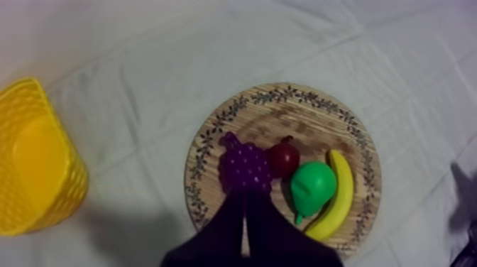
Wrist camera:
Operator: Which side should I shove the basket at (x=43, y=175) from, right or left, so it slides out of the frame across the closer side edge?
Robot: right
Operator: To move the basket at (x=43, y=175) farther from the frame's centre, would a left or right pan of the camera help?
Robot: right
